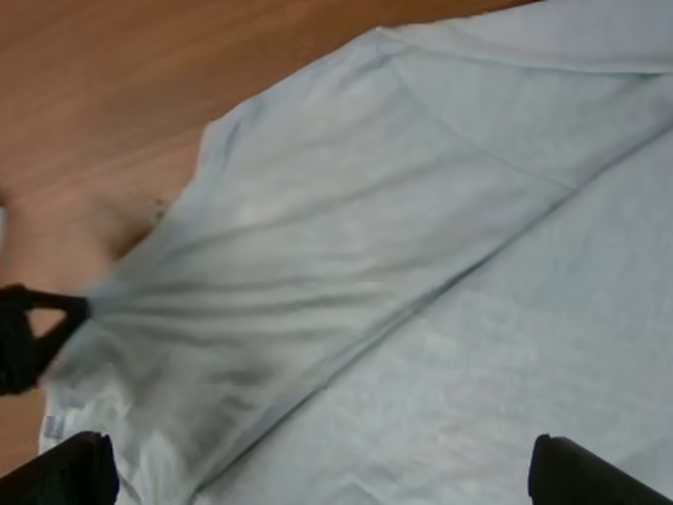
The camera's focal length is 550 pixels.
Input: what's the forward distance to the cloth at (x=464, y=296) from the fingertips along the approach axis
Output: roughly 22.2 cm
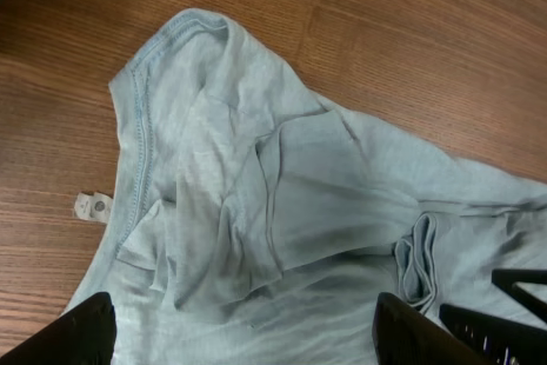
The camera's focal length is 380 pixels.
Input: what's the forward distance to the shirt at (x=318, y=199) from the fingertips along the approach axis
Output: roughly 17.8 cm
